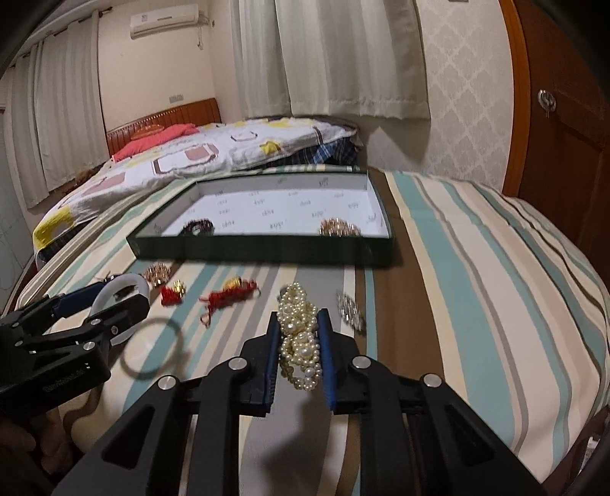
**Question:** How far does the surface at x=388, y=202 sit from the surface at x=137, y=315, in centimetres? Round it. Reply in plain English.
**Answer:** Around 34 centimeters, point to point.

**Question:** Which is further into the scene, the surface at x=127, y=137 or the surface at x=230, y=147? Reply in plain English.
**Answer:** The surface at x=127, y=137 is further away.

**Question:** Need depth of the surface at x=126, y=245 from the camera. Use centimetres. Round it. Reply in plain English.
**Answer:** Its depth is about 31 centimeters.

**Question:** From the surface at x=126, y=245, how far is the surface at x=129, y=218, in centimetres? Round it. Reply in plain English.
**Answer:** approx 14 centimeters

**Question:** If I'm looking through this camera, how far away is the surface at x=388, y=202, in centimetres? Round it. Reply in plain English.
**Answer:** It's about 33 centimeters away.

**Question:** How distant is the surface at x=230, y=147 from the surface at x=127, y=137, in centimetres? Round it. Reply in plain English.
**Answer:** ~212 centimeters

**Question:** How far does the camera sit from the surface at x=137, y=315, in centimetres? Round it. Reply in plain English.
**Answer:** The depth is 13 centimeters.

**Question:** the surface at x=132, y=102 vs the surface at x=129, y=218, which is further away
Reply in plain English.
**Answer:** The surface at x=132, y=102 sits farther back.

